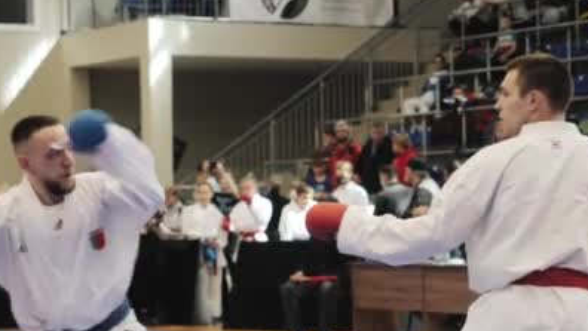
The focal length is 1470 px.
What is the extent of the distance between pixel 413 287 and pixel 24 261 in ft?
32.4

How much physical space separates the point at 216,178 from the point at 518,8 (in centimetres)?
576

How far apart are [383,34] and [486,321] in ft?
64.4

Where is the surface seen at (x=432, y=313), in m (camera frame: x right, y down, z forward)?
(1.40, 1.50, 14.85)

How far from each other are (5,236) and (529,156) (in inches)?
77.5

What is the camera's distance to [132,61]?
24269 millimetres

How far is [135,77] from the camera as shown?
2739 centimetres

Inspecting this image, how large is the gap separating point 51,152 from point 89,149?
2.87 ft

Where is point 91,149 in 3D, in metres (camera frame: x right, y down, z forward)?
(-0.66, -0.05, 4.75)

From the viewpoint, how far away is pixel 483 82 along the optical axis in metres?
22.2

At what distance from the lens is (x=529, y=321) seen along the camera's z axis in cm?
502

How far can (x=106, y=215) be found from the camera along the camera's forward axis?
5.41m

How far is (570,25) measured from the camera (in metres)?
21.1

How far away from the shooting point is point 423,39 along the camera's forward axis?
2520cm

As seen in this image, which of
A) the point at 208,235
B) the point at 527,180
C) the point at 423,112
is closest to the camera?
the point at 527,180

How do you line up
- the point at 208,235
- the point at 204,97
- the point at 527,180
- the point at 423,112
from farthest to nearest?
1. the point at 204,97
2. the point at 423,112
3. the point at 208,235
4. the point at 527,180

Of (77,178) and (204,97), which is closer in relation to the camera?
(77,178)

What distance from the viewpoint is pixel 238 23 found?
23.6m

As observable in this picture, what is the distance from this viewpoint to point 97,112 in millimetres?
4749

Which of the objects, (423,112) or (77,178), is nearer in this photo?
(77,178)

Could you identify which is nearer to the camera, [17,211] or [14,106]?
[17,211]

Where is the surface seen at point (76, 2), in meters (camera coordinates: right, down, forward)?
(-3.79, -2.85, 25.68)

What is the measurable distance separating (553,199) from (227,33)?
18.7 meters
